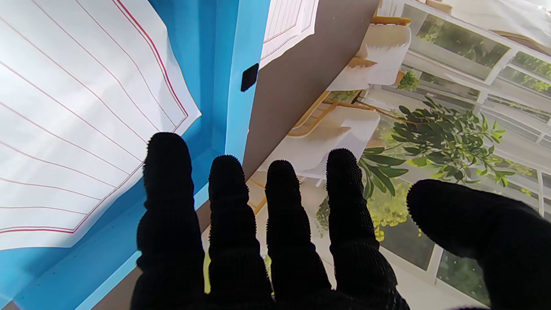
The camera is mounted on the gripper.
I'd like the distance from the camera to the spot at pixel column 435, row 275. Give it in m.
0.492 m
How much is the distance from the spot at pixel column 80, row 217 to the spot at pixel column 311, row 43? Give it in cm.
45.6 cm
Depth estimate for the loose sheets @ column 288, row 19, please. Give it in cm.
36.9 cm
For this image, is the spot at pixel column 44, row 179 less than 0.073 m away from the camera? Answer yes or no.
No
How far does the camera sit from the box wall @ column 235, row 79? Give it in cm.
23.0 cm
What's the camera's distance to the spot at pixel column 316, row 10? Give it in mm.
431 mm
